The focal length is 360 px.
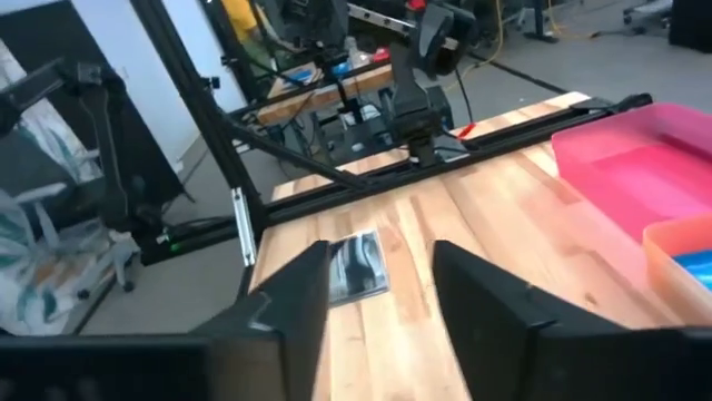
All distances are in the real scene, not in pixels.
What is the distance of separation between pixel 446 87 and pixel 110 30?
311.1cm

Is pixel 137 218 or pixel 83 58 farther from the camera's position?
pixel 83 58

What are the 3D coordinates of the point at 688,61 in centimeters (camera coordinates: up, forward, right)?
(98.0, 261.1, 243.0)

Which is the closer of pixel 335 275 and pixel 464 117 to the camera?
pixel 335 275

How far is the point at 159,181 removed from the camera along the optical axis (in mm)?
3108

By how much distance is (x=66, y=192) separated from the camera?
234.6cm

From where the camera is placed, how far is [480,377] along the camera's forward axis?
7.9cm

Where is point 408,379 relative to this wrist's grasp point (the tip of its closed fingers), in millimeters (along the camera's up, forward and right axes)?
(-175, 275, 48)

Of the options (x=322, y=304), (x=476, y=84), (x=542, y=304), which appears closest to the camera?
(x=542, y=304)

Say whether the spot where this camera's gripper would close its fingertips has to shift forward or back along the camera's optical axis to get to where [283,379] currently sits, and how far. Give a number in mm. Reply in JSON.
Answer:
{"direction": "back", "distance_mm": 52}

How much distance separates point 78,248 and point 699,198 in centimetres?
311.4

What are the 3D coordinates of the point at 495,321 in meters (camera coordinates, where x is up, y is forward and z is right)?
(-0.025, 0.072, 0.028)

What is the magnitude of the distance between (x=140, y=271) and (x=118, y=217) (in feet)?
6.982

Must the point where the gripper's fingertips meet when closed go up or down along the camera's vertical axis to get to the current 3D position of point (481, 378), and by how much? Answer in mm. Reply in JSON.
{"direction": "down", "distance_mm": 21}

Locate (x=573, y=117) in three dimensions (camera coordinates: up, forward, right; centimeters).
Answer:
(16.0, 72.3, 44.2)

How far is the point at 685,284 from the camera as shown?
32.3 cm

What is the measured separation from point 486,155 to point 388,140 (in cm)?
173.9

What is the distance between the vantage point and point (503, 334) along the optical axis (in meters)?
0.069

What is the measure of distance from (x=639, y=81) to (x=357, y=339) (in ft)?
10.312

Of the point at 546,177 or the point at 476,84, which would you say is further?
the point at 476,84

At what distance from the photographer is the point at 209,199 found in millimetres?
3146

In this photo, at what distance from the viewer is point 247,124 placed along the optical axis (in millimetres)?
1732

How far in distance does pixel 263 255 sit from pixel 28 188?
2.317m

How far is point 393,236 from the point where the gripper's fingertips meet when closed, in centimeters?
49.6

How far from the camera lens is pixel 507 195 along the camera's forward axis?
0.598 meters

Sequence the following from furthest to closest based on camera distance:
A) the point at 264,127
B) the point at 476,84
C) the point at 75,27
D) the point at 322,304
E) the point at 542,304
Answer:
the point at 476,84 > the point at 75,27 > the point at 264,127 > the point at 322,304 > the point at 542,304

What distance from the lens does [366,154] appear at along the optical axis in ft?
7.694
